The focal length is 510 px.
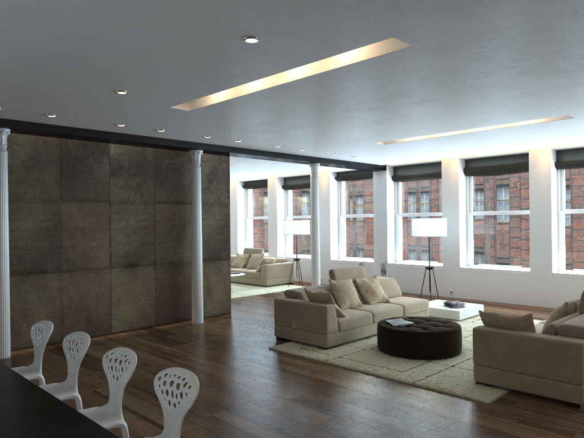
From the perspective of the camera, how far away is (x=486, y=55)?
405 centimetres

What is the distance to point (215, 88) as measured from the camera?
16.3 ft

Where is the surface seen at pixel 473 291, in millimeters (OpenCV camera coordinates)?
(3792, 1506, 10559)

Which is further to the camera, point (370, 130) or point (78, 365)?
point (370, 130)

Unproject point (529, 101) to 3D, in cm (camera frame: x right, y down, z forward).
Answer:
(265, -131, 565)

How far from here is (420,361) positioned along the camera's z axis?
5939 mm

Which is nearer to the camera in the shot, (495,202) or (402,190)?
(495,202)

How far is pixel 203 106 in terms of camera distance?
5.76 metres

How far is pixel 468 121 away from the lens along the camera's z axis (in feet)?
22.1

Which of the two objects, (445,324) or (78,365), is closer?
(78,365)

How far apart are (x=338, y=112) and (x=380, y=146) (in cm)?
303

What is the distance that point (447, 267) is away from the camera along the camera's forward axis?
10966 mm

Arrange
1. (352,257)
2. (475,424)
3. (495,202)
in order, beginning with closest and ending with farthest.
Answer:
(475,424) → (495,202) → (352,257)

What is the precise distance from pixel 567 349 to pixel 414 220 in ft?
19.0

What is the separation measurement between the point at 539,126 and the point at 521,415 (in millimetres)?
4413

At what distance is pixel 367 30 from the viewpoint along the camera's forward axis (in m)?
3.50

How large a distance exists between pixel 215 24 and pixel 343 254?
10516 millimetres

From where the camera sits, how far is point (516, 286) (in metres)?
9.94

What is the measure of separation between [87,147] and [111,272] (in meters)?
1.89

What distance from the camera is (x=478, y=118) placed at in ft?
21.5

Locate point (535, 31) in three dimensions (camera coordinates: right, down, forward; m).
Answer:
(1.72, -1.32, 3.56)

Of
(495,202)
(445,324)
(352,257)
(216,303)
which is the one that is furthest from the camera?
(352,257)

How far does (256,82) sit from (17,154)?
3750mm
